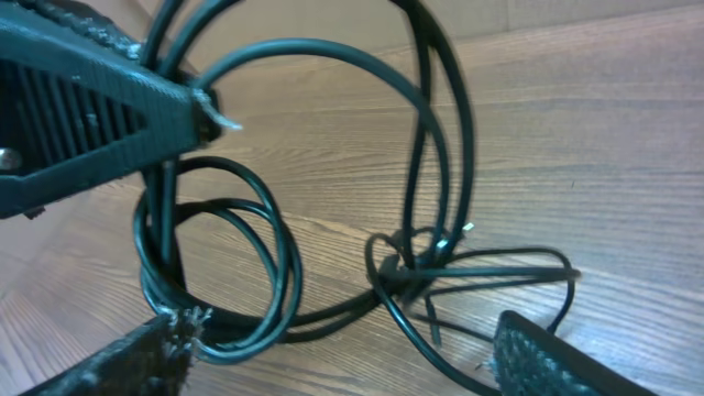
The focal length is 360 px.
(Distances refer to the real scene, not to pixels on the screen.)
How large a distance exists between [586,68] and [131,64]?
0.520m

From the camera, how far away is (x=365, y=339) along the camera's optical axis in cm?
37.2

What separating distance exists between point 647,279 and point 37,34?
16.11 inches

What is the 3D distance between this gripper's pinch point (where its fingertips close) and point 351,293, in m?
0.325

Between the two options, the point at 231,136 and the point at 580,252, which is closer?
the point at 580,252

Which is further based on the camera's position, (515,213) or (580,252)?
(515,213)

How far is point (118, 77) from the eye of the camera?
0.095 metres

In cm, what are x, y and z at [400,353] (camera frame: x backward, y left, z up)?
(-35.0, -5.1, -15.5)

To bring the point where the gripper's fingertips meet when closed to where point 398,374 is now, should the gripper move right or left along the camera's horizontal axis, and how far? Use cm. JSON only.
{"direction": "right", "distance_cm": 4.8}

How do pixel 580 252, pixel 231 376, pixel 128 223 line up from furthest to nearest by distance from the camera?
pixel 128 223 → pixel 231 376 → pixel 580 252

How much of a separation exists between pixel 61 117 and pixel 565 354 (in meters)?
0.143

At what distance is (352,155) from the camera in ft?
1.774

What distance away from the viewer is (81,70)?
0.096 m

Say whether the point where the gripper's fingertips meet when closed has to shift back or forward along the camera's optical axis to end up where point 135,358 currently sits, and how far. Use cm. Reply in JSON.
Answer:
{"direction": "back", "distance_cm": 2.8}

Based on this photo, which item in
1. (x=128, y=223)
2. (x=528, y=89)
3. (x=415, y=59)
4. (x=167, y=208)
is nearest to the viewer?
(x=167, y=208)

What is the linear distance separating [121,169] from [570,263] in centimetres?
36.3

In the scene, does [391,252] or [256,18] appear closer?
[391,252]

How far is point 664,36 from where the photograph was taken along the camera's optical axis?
1.403 feet

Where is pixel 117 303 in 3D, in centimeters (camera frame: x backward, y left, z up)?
(-57.8, 37.9, -17.4)

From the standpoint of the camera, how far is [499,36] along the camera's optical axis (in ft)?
1.815

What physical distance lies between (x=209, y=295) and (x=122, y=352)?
1.550 feet

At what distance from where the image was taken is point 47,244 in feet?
2.623

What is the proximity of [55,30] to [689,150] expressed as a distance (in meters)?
0.480

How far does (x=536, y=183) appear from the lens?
391mm

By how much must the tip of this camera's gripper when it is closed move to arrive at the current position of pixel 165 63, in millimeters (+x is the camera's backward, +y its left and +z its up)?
(-6, 52, 73)

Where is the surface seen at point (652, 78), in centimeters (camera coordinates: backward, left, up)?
(-40.4, -34.7, 13.4)

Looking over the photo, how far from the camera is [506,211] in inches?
15.23
